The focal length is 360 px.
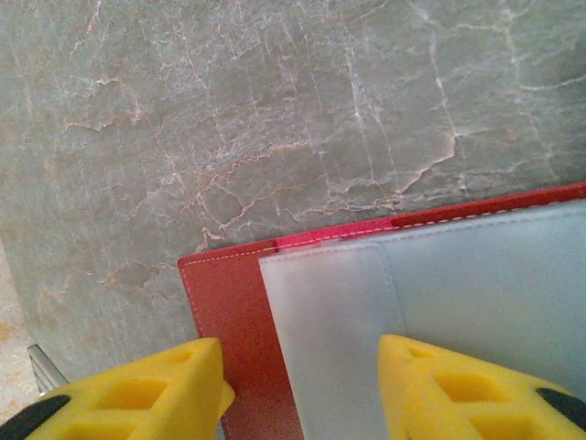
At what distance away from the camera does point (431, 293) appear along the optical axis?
8.8cm

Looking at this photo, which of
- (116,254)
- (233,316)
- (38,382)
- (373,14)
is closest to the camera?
(373,14)

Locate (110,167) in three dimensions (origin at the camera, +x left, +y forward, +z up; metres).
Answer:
(0.103, 0.197, 0.028)

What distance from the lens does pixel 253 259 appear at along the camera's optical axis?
0.128 m

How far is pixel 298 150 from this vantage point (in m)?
0.109

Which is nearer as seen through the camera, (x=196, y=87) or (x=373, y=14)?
(x=373, y=14)

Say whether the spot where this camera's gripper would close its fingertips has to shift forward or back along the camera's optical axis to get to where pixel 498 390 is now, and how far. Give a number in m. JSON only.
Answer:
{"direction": "back", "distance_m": 0.028}

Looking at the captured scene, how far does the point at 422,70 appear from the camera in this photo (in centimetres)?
8.1

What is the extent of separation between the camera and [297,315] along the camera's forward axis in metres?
0.117

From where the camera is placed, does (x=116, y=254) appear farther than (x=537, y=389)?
Yes

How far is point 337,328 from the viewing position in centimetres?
10.7

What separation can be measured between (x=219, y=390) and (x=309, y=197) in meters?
0.059

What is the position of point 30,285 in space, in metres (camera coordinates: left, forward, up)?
(0.308, 0.410, -0.079)

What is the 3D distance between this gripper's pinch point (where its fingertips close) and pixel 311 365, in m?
0.028

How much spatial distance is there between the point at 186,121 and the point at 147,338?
0.148m

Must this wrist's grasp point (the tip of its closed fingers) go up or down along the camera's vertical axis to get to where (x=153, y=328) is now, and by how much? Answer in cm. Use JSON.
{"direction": "down", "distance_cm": 3.1}

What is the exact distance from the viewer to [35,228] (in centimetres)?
33.6

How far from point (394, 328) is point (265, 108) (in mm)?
76

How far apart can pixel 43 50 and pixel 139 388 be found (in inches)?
9.28

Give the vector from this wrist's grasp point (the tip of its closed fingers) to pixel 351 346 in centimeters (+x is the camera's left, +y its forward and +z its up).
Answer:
(-1.6, 1.2, -0.3)

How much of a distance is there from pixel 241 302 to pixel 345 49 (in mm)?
95

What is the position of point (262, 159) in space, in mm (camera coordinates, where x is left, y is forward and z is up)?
(12, 120, 19)

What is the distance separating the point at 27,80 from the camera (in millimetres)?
248

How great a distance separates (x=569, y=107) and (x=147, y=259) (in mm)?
189

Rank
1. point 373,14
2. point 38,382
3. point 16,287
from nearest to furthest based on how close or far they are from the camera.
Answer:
point 373,14
point 16,287
point 38,382

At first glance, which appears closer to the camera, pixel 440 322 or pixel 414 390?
pixel 414 390

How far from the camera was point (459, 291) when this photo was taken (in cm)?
8.4
